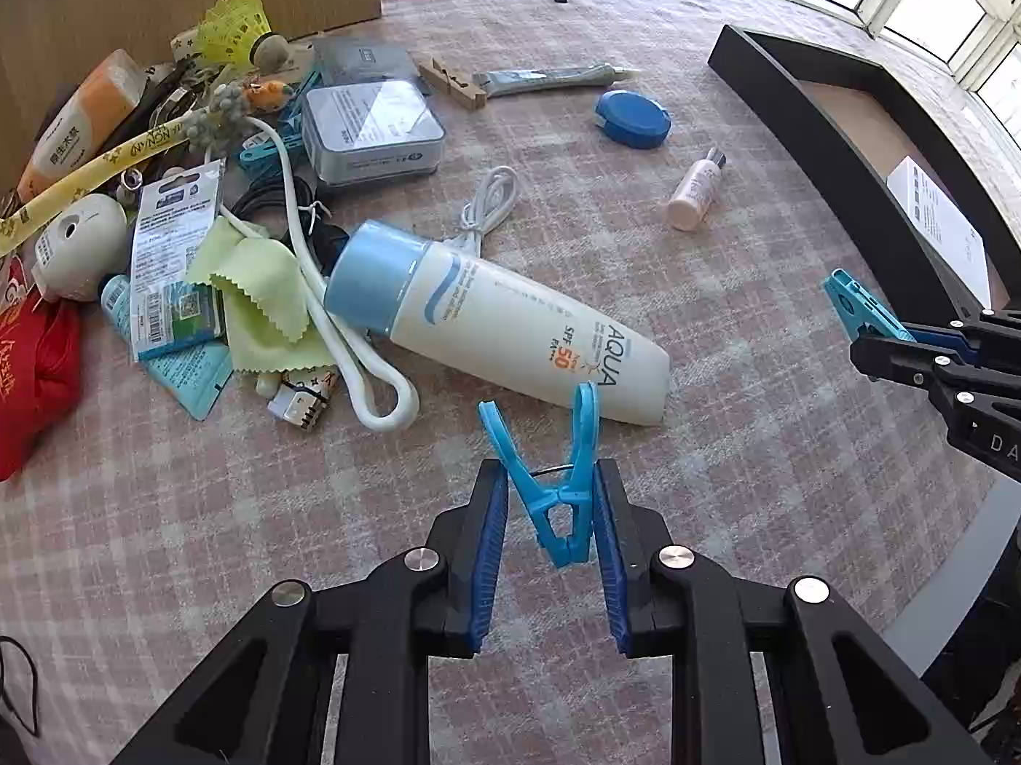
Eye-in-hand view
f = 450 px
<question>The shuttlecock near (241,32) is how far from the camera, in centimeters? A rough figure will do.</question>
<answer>It's about 18 centimeters away.</answer>
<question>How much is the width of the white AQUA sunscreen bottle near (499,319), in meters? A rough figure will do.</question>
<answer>Something like 0.04 meters.</answer>
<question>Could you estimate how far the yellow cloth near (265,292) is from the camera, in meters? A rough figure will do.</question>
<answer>The yellow cloth near (265,292) sits about 0.14 meters away.</answer>
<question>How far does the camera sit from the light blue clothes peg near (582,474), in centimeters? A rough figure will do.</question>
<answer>Close to 11 centimeters.</answer>
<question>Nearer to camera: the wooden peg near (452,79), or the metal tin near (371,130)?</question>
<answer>The metal tin is in front.</answer>
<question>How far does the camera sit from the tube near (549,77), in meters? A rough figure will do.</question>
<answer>The depth is 0.26 meters.</answer>
